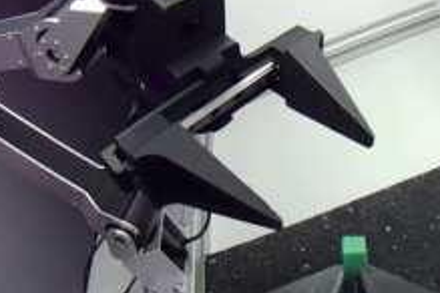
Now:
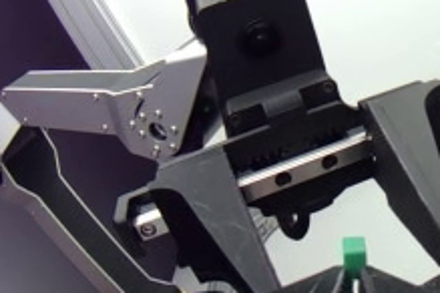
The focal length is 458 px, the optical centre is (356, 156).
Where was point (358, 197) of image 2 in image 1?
hidden
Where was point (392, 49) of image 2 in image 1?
out of view
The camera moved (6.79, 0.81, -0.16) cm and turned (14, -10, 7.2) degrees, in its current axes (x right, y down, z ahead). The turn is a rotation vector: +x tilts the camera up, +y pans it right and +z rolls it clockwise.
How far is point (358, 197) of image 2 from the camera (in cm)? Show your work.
Match in image 1: hidden, so can't triangulate
Estimated depth ≈ 78.8 cm
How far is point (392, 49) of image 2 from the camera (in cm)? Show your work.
Match in image 1: out of view, so can't triangulate
Estimated depth ≈ 79.7 cm
